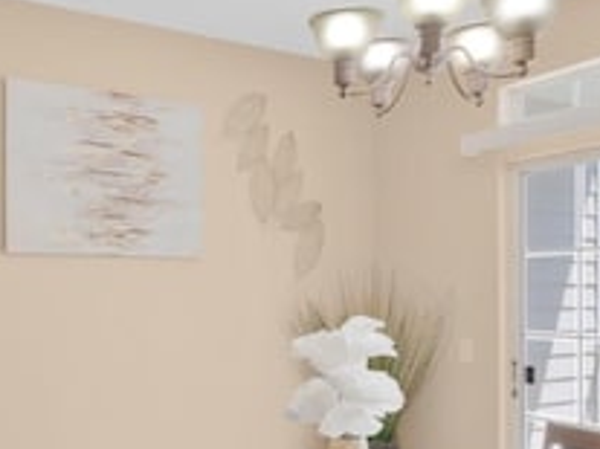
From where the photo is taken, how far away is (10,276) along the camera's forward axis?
3.08 m

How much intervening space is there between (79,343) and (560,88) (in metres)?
2.54

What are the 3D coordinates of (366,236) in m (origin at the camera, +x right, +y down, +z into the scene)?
(0.33, 0.09, 4.41)

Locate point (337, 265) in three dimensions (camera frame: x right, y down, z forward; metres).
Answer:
(0.17, 0.24, 4.26)

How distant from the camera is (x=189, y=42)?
3.76 meters

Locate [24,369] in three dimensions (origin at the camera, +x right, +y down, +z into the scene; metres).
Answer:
(-1.25, 0.65, 3.08)

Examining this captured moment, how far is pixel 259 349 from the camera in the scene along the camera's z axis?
3884 mm

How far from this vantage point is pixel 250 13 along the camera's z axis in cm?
358

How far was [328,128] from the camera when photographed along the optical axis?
433cm

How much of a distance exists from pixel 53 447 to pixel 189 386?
769 mm

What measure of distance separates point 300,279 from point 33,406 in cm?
163

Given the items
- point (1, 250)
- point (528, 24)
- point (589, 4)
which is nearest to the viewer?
point (528, 24)

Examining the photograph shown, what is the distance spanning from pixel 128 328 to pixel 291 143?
139cm

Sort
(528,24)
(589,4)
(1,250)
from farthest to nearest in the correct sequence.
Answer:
(589,4), (1,250), (528,24)

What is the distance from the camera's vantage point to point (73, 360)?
3.24m

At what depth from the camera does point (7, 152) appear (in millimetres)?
3081

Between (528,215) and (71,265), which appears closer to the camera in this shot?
(71,265)

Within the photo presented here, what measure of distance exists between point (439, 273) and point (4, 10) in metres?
2.52

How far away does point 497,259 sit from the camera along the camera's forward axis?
3820 millimetres

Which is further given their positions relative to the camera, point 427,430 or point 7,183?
point 427,430

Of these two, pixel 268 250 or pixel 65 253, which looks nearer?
pixel 65 253

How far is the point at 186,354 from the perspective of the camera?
3.62m

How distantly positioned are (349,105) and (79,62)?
5.45ft
